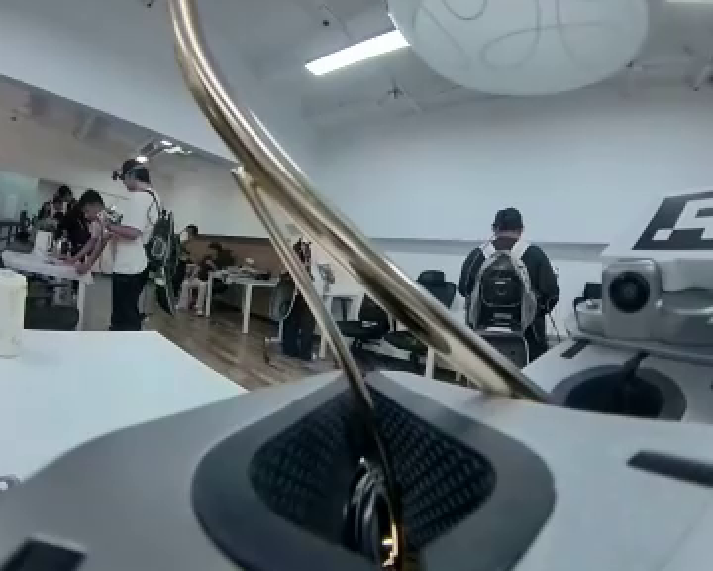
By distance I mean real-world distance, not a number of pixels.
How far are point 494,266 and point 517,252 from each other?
0.176m

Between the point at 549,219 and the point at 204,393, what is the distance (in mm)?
3131

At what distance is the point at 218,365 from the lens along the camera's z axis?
285.5 centimetres

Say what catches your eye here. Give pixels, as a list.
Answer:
- white bottle (4,312)
- gold stem (276,185)

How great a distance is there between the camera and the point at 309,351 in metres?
3.448

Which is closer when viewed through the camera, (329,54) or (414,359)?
(329,54)

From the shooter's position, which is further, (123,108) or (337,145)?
(337,145)

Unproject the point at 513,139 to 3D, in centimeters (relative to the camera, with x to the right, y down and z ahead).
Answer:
(169.7, -151.0, 271.2)

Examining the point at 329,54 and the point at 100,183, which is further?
the point at 100,183

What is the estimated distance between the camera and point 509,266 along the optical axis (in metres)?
1.518

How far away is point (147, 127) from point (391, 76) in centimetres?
265.3

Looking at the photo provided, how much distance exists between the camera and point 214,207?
5354mm

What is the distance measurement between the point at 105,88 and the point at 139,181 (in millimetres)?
1065

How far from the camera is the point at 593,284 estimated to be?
232.2 cm

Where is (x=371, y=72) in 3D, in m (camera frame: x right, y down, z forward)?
(0.161, -2.383, 2.831)

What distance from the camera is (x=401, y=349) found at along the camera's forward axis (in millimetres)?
3013

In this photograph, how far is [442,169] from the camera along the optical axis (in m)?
3.151

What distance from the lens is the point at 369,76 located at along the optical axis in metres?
2.886
